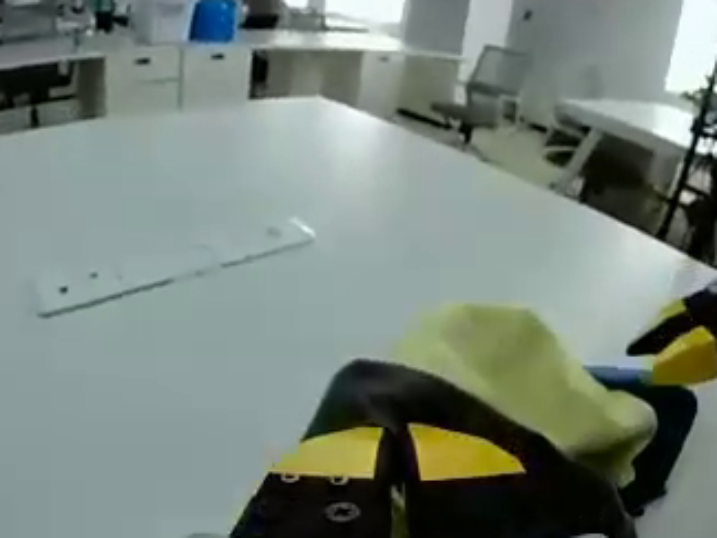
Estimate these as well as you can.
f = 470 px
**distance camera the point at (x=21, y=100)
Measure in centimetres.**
About 238.7 cm

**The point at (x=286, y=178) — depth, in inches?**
About 25.1 in

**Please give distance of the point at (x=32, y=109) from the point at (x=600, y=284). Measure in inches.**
About 131.7 in

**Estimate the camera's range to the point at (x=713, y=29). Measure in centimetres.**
About 293.1 cm

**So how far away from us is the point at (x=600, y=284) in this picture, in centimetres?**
About 48.3 cm

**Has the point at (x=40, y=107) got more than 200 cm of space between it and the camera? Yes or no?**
Yes

